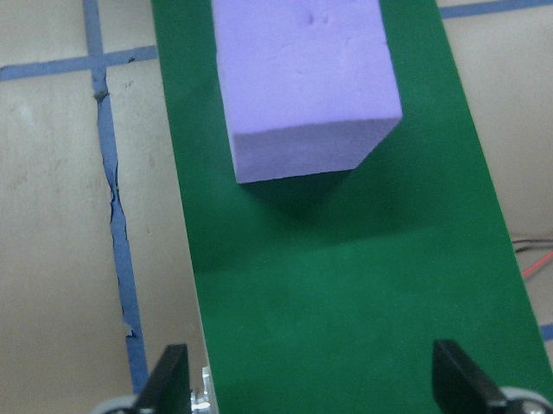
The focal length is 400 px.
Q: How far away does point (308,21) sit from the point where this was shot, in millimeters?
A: 141 millimeters
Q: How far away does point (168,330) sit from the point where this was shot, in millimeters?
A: 242 millimeters
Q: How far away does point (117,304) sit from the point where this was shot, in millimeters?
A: 243 millimeters
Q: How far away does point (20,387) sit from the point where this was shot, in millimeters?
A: 231 millimeters
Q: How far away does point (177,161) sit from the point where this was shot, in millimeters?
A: 187 millimeters
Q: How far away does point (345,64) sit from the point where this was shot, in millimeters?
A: 139 millimeters
